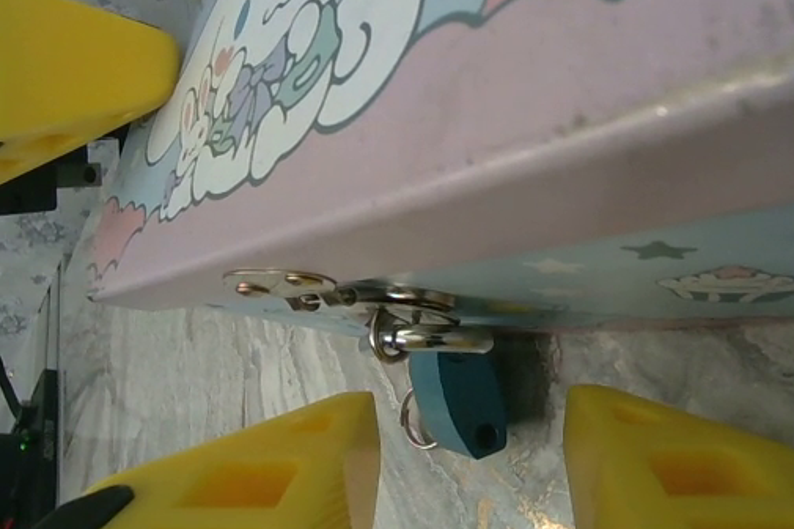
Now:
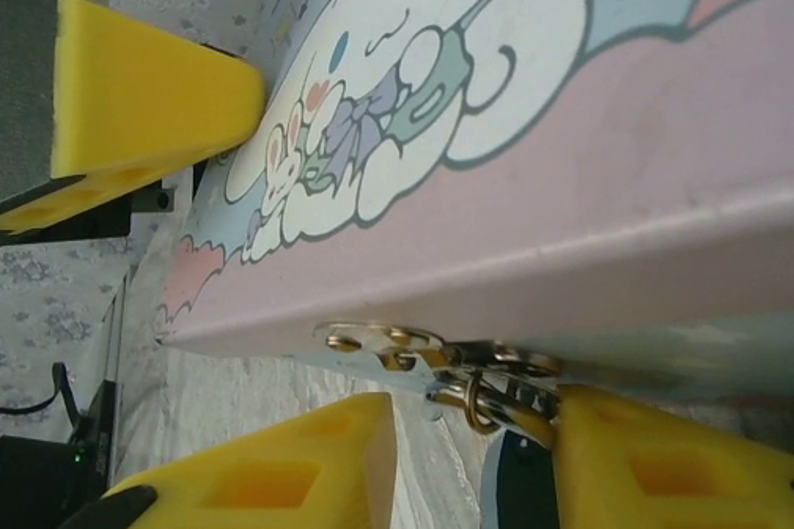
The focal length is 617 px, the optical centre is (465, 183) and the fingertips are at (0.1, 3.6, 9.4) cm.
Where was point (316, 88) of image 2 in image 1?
[223, 54]
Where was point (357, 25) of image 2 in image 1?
out of view
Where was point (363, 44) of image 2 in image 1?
[262, 13]
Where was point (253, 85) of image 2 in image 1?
[166, 49]
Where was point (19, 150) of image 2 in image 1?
out of view
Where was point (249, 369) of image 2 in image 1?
[192, 336]
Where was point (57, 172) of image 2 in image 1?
out of view
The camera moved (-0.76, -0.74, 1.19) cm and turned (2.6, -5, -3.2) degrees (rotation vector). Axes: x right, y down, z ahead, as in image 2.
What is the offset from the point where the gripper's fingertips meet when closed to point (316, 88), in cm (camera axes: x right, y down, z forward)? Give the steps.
In image 1: (223, 54)
Lens distortion: small
Without the rotation = (223, 54) rotated by (-2.6, 5, 3.2) degrees = (291, 75)
Shift in x = 291 - 316 = -25 px
Pixels from centre = 291 - 465 = -174 px
Depth = (focal length * move right - pixels from centre * move ahead) / shift = (617 * (-0.76) - (-174) * 1.19) / (-25) = (-468.92 - (-207.06)) / (-25) = -261.86 / (-25) = 10.5 cm
Right of the camera = (x - centre x) * depth / focal length = (316 - 465) * 10.5 / 617 = -2.5 cm
Down from the camera = (y - centre y) * depth / focal length = (88 - 183) * 10.5 / 617 = -1.6 cm
From the fingertips = (right, down, depth) - fingertips = (-2.5, -1.6, 10.5) - (0.1, 3.6, 9.4) = (-2.6, -5.2, 1.1) cm
Would closing now pinch that exact spot? no
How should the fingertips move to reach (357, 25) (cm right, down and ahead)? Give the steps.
In image 1: out of view, so can't triangulate
Depth: about 9.6 cm
Right of the camera = (x - centre x) * depth / focal length = (357 - 465) * 9.6 / 617 = -1.7 cm
Down from the camera = (y - centre y) * depth / focal length = (25 - 183) * 9.6 / 617 = -2.5 cm
From the fingertips = (right, down, depth) - fingertips = (-1.7, -2.5, 9.6) - (0.1, 3.6, 9.4) = (-1.8, -6.1, 0.2) cm
Would closing now pinch that exact spot? no
